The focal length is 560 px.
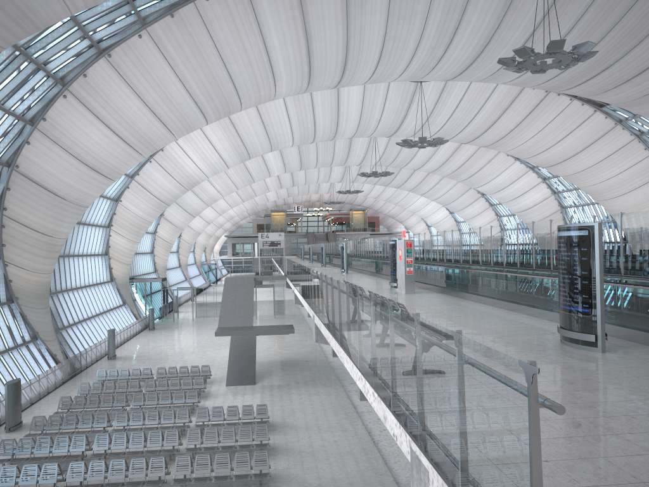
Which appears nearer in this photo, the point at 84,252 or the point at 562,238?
the point at 562,238

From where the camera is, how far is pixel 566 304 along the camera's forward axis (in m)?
8.70

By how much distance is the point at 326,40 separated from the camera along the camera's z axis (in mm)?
27876

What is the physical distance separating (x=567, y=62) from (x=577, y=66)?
9.55 m

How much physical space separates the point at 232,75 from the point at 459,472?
1069 inches

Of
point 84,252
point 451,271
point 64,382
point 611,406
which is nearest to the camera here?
point 611,406

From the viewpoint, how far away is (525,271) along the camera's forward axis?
15.6 m

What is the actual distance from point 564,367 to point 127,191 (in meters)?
41.8

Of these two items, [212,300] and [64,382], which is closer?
[64,382]

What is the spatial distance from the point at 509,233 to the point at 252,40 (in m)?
16.0

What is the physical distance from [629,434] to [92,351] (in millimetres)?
33872

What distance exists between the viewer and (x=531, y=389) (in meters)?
2.56

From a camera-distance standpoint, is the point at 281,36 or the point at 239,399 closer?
the point at 239,399

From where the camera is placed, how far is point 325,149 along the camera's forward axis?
64231 mm

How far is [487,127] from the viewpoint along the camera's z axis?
4896 centimetres

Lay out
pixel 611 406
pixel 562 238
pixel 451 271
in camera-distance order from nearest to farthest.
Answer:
pixel 611 406
pixel 562 238
pixel 451 271

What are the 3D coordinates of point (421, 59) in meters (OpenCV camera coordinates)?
(5.43, -10.24, 31.37)

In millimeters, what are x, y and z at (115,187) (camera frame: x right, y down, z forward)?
(-15551, -4177, 41853)

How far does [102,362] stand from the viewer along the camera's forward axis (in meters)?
33.9

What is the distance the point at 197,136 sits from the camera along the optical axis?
4358 centimetres

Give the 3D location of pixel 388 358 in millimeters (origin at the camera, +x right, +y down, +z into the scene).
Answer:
(630, 1138, 5561)

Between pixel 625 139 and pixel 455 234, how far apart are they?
33.3m

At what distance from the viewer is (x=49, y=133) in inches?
1017
